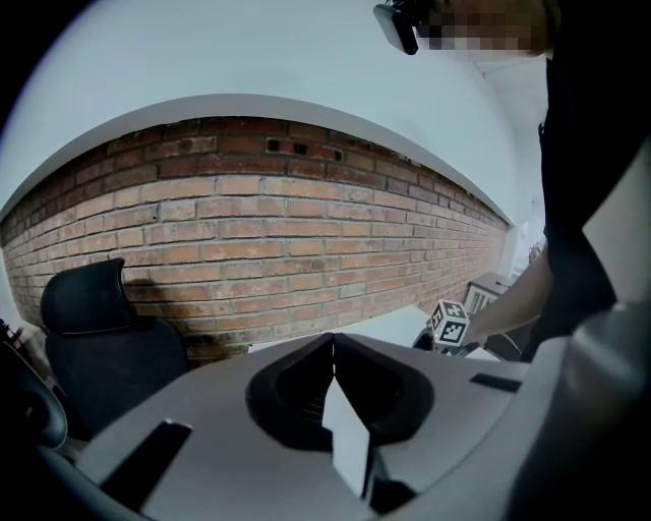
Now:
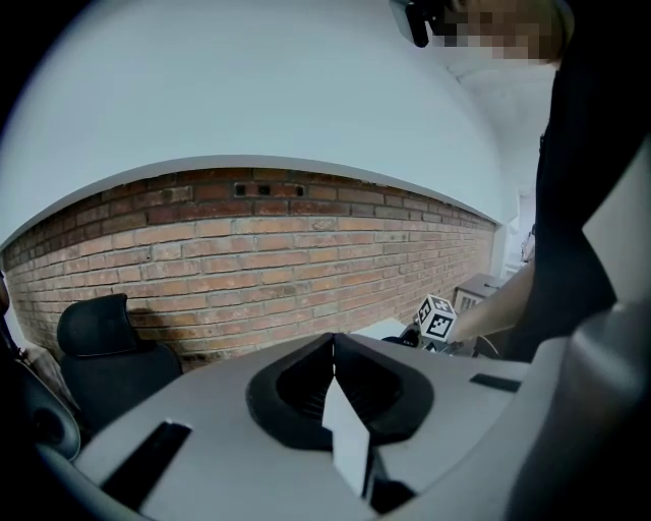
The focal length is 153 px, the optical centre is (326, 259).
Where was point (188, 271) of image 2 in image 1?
[202, 234]
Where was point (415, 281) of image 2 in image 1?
[437, 269]
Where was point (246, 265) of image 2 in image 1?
[272, 231]
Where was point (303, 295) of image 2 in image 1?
[331, 272]
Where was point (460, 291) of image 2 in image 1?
[472, 286]
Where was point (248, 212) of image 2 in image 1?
[280, 170]
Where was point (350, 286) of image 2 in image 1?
[379, 267]
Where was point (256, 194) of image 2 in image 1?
[291, 153]
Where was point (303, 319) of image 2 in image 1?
[328, 299]
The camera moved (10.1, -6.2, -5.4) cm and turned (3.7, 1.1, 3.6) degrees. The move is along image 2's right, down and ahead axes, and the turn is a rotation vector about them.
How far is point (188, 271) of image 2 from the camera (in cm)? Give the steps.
Same point in image 1: (202, 234)
Lens distortion: too large to triangulate
Depth ≈ 40.2 cm
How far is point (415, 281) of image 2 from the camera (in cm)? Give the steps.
Same point in image 1: (437, 269)
Lens distortion: too large to triangulate
Depth ≈ 86.3 cm
